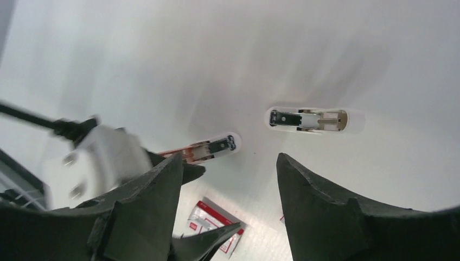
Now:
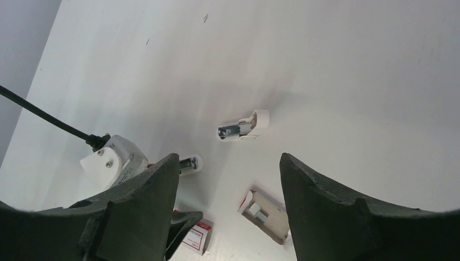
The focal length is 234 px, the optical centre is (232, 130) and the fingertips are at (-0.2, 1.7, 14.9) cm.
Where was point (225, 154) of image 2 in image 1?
[272, 144]
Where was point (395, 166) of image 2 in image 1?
out of view
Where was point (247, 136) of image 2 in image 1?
[308, 131]
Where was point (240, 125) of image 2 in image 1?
[301, 114]
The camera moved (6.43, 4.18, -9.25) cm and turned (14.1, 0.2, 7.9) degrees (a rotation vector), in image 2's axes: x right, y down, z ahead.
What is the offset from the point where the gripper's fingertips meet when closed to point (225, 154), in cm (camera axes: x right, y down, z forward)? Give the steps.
Same point in image 1: (272, 144)
Lens distortion: small
With the camera's turn undone = (272, 144) rotated by (-14.1, -0.2, -7.9) degrees = (279, 198)
Parallax in x = 279 - 225 = 54 px
Pixels from centre = 279 - 232 = 47 px
Depth = (focal length · move right - pixels from centre · move ahead) / parallax = (234 · 6.43 - 47 · (-9.25)) / 54 = (1504.62 - (-434.75)) / 54 = 1939.37 / 54 = 35.9 cm
Right of the camera = (x - centre x) · depth / focal length = (225 - 232) · 35.9 / 234 = -1.1 cm
Down from the camera = (y - centre y) · depth / focal length = (154 - 130) · 35.9 / 234 = 3.7 cm
Offset = (right, down, depth) - fingertips = (-1.1, 3.7, 35.9) - (-0.2, 1.7, 14.9) = (-0.9, 2.0, 21.0) cm
Between the fingers? no
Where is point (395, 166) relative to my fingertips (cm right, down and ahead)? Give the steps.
Same point in image 1: out of view, so can't triangulate
Estimated depth ≈ 27.6 cm
Right of the camera ≈ 19.6 cm
Down from the camera ≈ 4.2 cm
Offset = (right, down, depth) - fingertips = (19.6, 4.2, 27.6) - (-0.2, 1.7, 14.9) = (19.8, 2.5, 12.7) cm
Between the fingers? no
